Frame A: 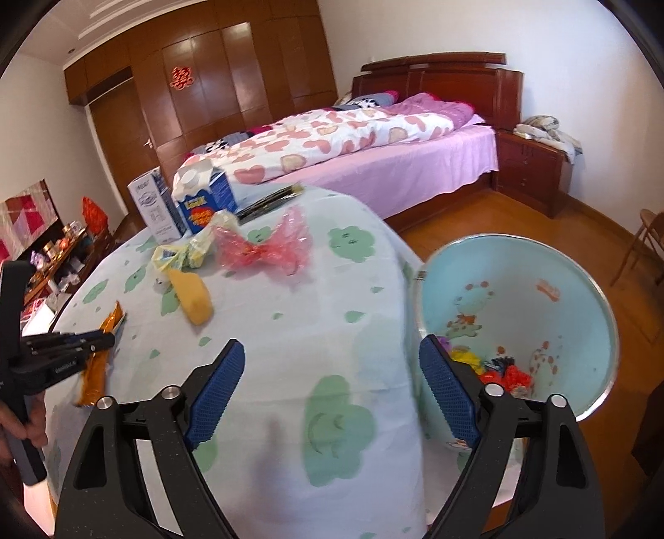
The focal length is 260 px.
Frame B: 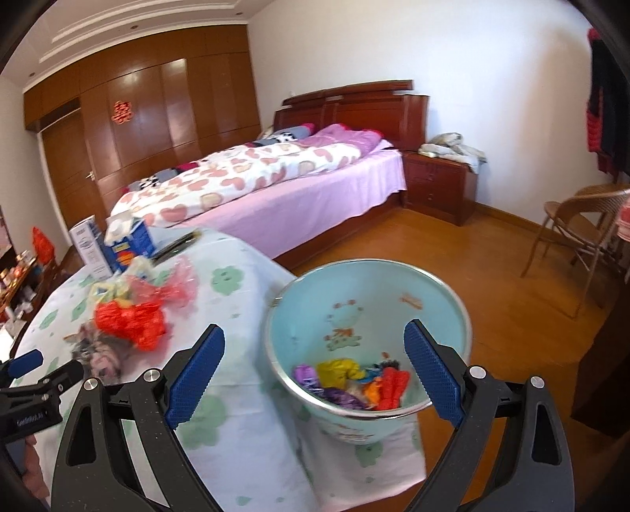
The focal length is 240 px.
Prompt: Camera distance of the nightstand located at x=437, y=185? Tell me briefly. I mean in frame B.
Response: Around 156.4 cm.

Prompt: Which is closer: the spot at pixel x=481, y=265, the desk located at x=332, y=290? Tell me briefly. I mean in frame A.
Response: Closer: the desk located at x=332, y=290

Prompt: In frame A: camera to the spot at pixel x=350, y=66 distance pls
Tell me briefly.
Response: 264.4 cm or so.

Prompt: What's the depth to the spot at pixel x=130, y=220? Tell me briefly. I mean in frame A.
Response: Around 292.6 cm.

